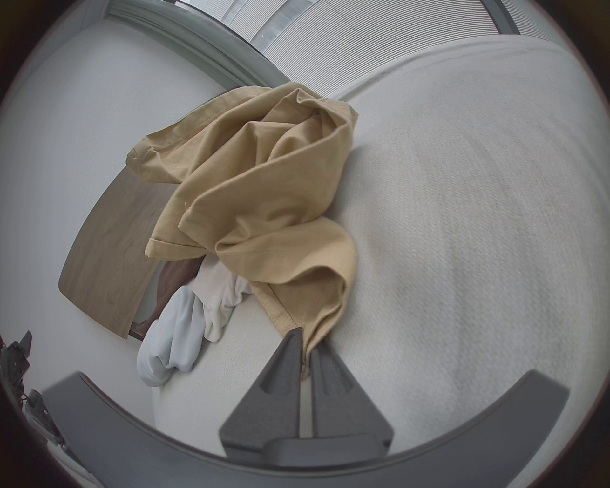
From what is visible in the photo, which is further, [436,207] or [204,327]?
[204,327]

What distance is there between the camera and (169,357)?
13.2 centimetres

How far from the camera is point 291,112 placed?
111 mm

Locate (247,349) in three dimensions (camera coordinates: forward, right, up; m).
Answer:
(0.098, -0.039, -0.072)

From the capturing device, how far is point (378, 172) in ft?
0.33

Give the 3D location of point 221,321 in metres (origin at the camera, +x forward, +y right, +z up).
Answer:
(0.133, -0.076, -0.070)

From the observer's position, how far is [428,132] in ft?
0.28

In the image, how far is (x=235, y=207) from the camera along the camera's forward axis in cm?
9.3

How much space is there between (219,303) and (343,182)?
0.15m

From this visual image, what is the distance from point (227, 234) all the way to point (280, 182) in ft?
0.17

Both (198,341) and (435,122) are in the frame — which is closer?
(435,122)

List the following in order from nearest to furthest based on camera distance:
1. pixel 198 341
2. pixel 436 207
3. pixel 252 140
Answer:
pixel 436 207, pixel 252 140, pixel 198 341

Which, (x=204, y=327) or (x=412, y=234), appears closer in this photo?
(x=412, y=234)

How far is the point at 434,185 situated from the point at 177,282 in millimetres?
296

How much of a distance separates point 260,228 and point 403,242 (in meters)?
0.08

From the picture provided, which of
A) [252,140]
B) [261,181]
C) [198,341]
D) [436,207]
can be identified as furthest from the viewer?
[198,341]

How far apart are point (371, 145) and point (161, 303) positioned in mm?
342

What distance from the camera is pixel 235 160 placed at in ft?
0.36

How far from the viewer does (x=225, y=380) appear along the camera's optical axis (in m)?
0.09

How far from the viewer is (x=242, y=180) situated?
81mm

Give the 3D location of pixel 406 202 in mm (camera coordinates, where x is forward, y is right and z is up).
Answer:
(75, 52, 21)

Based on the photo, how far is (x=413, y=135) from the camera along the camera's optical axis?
9.6 centimetres

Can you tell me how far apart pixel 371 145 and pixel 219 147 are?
129mm
